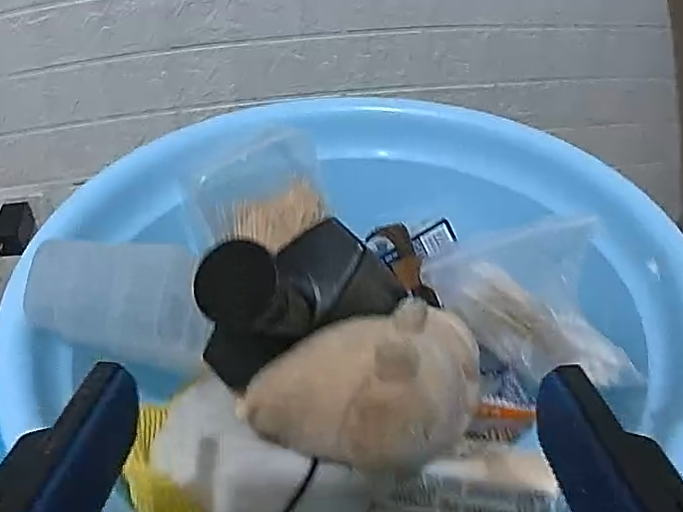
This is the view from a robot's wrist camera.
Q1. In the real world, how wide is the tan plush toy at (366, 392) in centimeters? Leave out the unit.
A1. 4.2

